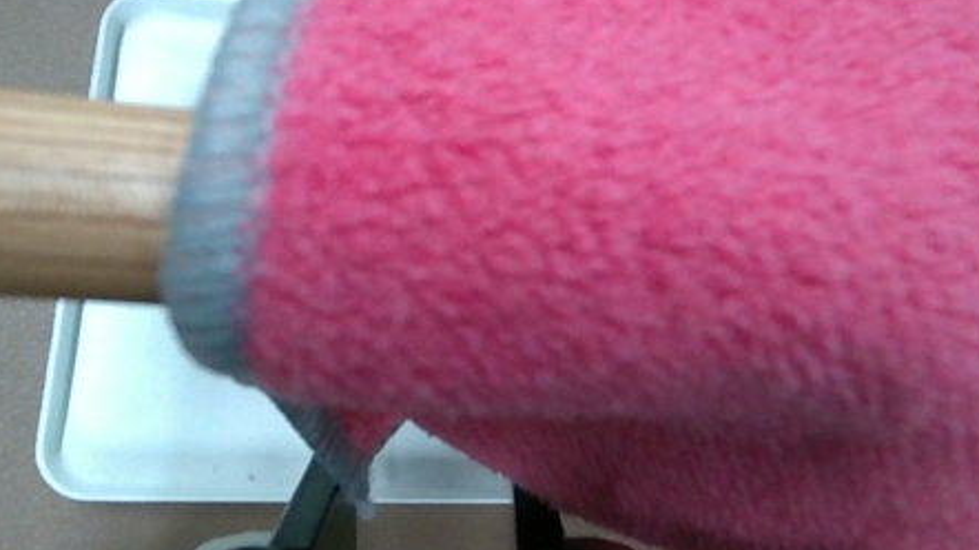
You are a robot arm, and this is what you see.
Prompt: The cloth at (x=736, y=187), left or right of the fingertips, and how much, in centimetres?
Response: right 2.8 cm

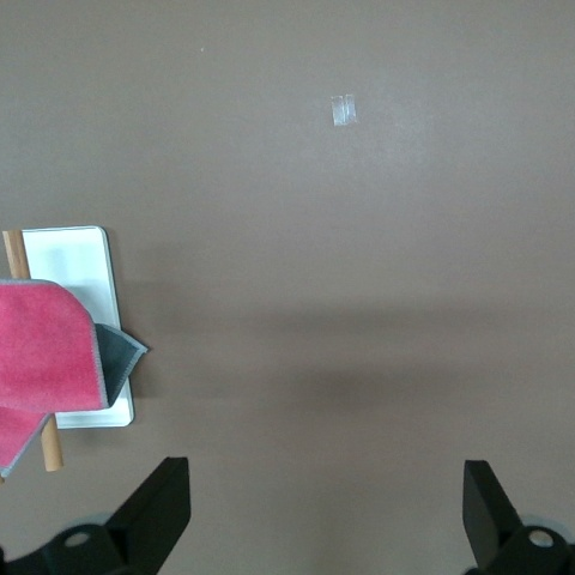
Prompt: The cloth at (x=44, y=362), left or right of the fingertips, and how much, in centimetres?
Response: left 28.9 cm

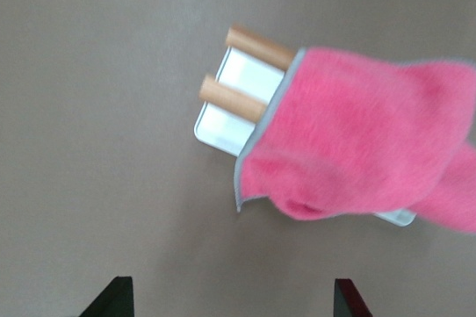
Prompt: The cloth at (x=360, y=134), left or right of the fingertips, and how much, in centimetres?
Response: right 7.0 cm

